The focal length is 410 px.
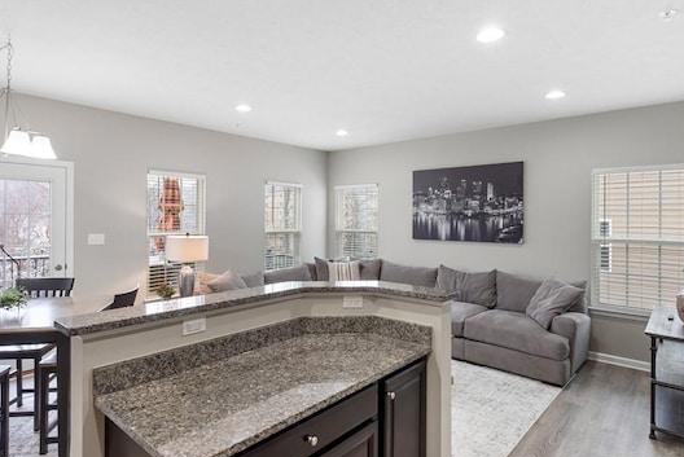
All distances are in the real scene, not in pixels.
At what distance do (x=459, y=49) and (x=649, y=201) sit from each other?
288cm

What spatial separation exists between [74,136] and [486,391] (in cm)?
469

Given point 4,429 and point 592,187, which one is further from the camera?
point 592,187

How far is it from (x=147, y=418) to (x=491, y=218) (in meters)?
4.79

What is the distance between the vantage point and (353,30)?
2.55m

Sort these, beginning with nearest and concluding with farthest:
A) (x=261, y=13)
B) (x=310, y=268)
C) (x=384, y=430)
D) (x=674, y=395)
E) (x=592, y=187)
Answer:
(x=384, y=430) → (x=261, y=13) → (x=674, y=395) → (x=592, y=187) → (x=310, y=268)

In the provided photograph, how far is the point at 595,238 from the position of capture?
4.59 meters

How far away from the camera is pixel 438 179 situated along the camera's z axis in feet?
18.9

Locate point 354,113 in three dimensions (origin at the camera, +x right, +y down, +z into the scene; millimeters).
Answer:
(127, -1271, 4553)

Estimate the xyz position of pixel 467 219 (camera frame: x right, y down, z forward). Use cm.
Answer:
(164, -12, 550)

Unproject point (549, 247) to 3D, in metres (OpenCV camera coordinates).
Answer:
(2.39, 0.23, 4.88)

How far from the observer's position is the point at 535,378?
157 inches

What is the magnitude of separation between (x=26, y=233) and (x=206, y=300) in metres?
3.21

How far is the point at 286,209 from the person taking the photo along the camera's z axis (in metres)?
6.52

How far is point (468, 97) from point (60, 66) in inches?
137

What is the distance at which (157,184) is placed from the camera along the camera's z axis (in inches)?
191

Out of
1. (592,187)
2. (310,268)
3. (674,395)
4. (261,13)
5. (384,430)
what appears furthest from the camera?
(310,268)

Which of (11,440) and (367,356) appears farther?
(11,440)

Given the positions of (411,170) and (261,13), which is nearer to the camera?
(261,13)

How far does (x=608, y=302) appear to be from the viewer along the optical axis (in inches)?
178

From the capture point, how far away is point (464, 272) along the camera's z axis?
5.37 m

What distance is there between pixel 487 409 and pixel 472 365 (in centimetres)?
104

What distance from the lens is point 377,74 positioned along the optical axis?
3.34 meters
